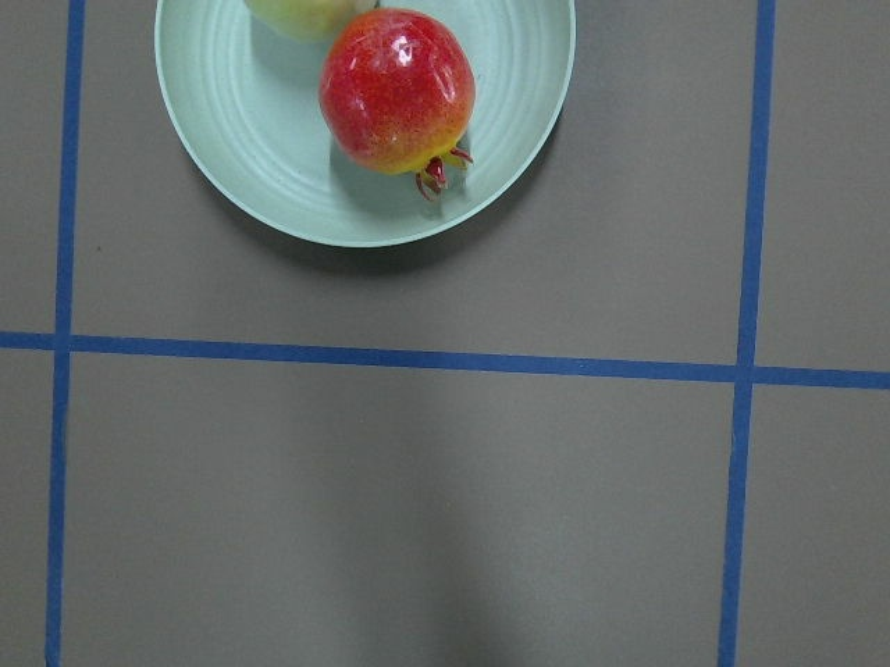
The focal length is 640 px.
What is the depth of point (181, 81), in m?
0.354
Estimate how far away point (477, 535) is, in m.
0.381
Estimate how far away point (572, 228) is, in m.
0.372
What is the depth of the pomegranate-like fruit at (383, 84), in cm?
31.0
